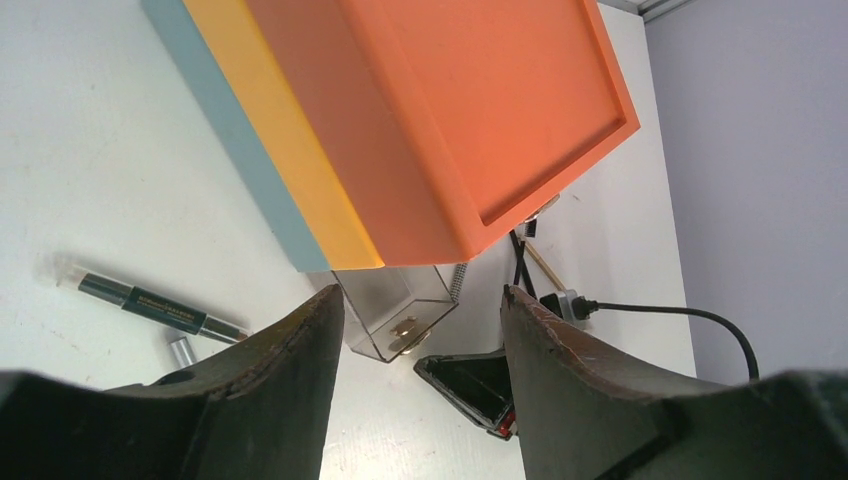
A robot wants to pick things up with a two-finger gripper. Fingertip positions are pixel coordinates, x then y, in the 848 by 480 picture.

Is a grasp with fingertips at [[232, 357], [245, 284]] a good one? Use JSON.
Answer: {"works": false, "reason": "slips"}

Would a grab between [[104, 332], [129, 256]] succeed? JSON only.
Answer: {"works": true}

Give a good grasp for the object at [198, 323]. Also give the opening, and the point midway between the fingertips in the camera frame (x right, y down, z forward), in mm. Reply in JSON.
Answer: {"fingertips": [[148, 336], [177, 284]], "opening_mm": 38, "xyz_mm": [-181, 47, 294]}

